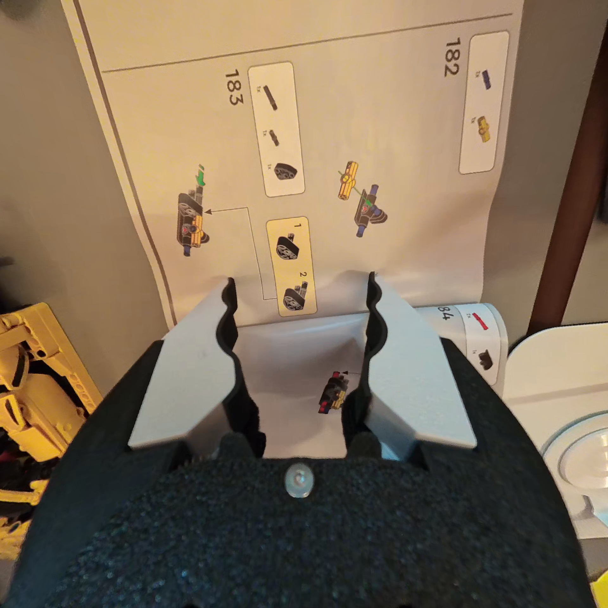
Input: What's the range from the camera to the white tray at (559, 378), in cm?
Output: 17.7 centimetres.
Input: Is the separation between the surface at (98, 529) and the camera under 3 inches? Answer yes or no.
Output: Yes.
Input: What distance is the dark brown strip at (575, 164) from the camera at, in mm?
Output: 134 millimetres.
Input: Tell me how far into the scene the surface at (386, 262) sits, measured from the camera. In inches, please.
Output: 5.3 inches.
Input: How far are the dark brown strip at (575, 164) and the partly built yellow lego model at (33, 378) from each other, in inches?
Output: 12.7 inches.
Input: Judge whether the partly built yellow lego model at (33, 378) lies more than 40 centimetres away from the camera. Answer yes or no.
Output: No.
